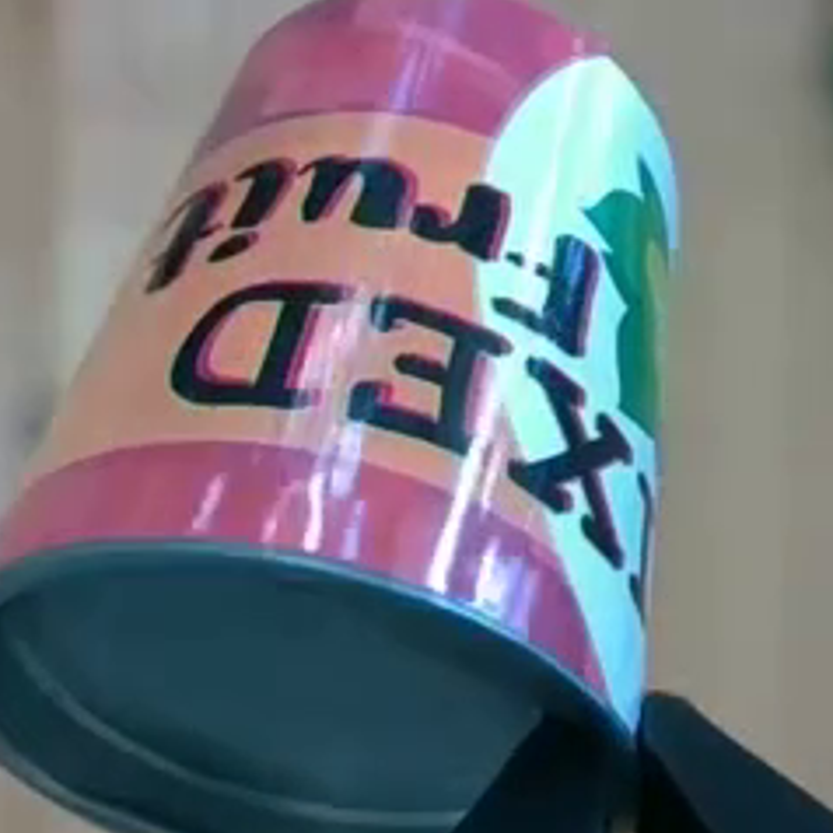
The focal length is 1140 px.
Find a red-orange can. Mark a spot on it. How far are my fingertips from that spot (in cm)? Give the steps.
Where the fingertips would meet: pixel (616, 751), depth ≈ 11.0 cm
Red-orange can: pixel (162, 628), depth ≈ 11.6 cm
Ahead = object depth − fingertip depth = 11.6 − 11.0 = 0.6 cm
Right of the fingertips ≈ -4.6 cm
Down from the fingertips ≈ -1.1 cm
Total distance = √(ahead² + right² + down²) = √(0.6² + (-4.6)² + (-1.1)²) = 4.8 cm
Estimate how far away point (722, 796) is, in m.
0.083
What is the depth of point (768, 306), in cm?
39.0
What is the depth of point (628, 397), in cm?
11.3
